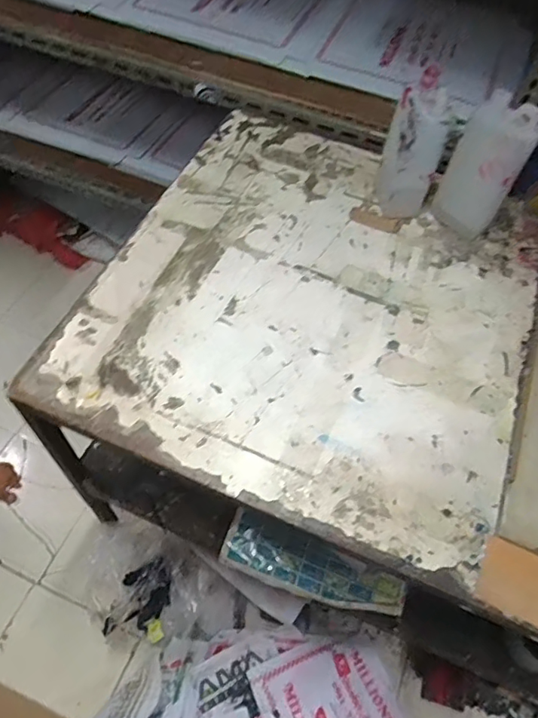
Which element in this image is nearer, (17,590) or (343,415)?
(343,415)

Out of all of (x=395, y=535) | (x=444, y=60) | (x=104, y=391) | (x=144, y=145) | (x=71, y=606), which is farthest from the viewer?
(x=144, y=145)

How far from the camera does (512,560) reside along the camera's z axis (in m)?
0.600

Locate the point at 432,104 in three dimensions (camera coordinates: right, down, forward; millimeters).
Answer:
(228, -354, 714)

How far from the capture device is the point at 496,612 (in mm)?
572

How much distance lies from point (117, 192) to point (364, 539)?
44.16 inches

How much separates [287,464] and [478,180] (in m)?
0.522

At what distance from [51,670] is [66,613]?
115 millimetres

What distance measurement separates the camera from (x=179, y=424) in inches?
26.33

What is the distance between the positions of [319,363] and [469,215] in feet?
1.201

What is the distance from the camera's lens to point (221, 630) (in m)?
1.174

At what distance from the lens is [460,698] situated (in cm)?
115.2

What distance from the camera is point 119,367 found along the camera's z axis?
0.704 m

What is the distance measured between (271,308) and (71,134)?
106.6 centimetres

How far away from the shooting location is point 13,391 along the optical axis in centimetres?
67.6

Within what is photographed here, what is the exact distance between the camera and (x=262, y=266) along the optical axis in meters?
0.807

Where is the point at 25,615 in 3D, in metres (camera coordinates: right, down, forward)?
(-0.579, 0.607, 1.218)

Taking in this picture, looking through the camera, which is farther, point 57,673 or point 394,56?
point 57,673

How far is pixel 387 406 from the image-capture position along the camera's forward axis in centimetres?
69.4

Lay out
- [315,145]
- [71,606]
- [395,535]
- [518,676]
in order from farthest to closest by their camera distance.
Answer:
[71,606]
[315,145]
[518,676]
[395,535]

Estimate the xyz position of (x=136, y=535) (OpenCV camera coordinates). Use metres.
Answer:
(-0.293, 0.389, 1.135)

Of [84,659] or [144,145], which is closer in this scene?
[84,659]

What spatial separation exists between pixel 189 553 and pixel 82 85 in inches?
50.79
